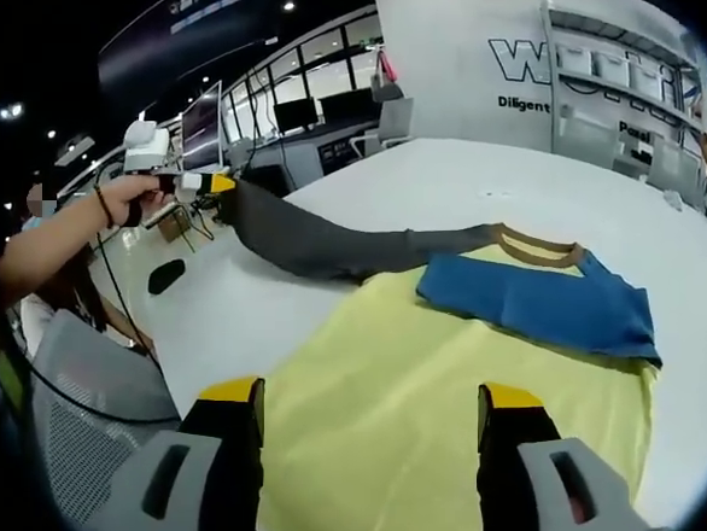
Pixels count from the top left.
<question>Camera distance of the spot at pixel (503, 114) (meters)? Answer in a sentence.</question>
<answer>The range from the camera to the spot at pixel (503, 114) is 1.852 meters.</answer>
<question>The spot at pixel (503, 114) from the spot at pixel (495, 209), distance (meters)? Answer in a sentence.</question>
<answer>Measured in 3D, the distance from the spot at pixel (503, 114) to the spot at pixel (495, 209) is 2.352 meters.</answer>
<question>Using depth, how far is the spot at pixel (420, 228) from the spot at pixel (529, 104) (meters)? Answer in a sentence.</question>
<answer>The straight-line distance between the spot at pixel (420, 228) and the spot at pixel (529, 104) is 2.476 meters.</answer>
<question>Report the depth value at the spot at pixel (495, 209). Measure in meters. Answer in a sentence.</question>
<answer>The spot at pixel (495, 209) lies at roughly 0.392 meters from the camera.</answer>
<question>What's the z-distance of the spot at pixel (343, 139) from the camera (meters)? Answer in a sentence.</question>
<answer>The picture puts the spot at pixel (343, 139) at a depth of 2.191 meters.</answer>
